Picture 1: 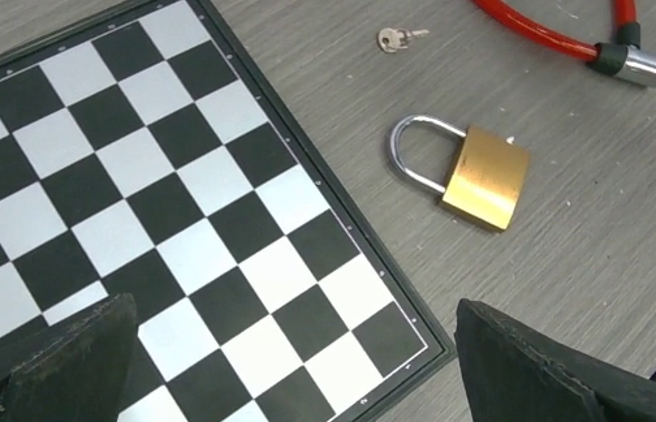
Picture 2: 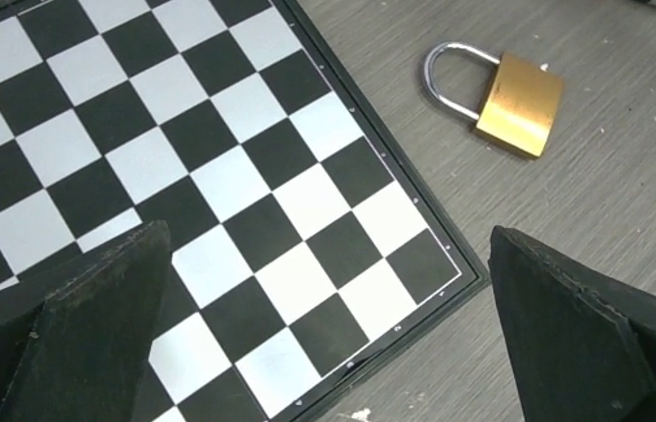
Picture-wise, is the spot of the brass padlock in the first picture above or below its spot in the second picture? below
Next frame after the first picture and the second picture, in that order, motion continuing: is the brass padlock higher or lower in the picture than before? higher
